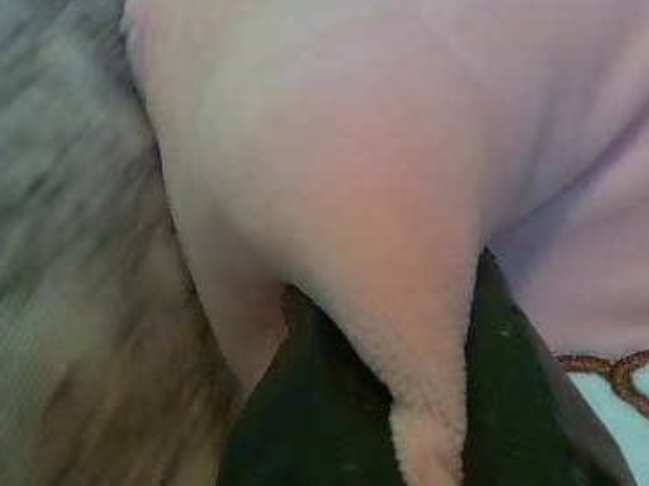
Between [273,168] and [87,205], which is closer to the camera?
[273,168]

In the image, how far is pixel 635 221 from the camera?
113mm

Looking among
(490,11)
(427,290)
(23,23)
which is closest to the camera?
(427,290)

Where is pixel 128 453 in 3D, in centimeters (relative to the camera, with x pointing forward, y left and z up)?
(13.4, 3.6, -3.9)

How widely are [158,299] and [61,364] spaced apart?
0.04 meters

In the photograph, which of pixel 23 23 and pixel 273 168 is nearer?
pixel 273 168

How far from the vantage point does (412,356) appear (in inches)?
2.49

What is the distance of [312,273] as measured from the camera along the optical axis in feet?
0.22

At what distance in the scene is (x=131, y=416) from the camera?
13.9cm

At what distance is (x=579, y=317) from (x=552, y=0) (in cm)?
4.9

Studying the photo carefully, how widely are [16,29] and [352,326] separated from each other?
145mm

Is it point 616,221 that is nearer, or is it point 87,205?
point 616,221

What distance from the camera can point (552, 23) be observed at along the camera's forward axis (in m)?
0.10

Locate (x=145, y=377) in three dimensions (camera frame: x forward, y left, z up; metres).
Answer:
(0.149, 0.037, -0.028)

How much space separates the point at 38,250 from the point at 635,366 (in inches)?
4.19

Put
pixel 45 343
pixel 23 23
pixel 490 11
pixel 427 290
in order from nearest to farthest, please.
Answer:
pixel 427 290, pixel 490 11, pixel 45 343, pixel 23 23

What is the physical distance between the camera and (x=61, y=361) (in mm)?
128

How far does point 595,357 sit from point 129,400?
86 millimetres

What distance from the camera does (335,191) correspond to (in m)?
0.07

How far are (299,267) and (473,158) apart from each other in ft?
0.07

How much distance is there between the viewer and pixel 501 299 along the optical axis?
68 millimetres

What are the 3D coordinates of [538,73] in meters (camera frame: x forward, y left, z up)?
(0.094, -0.028, 0.022)

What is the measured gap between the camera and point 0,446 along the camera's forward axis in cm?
11.1
